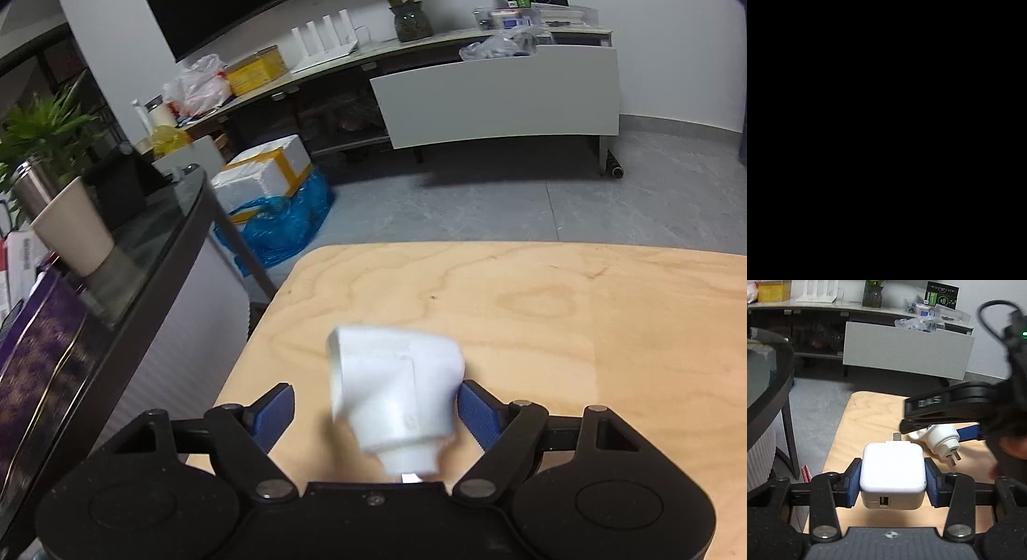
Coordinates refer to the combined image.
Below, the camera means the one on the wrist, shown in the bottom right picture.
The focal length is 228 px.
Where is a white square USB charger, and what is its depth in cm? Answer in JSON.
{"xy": [893, 470], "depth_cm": 12.4}
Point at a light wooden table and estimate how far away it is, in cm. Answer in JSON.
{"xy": [864, 414], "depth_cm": 32.6}
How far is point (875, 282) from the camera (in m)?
0.93
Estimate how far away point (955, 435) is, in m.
0.25
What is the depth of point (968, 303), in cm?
113.0
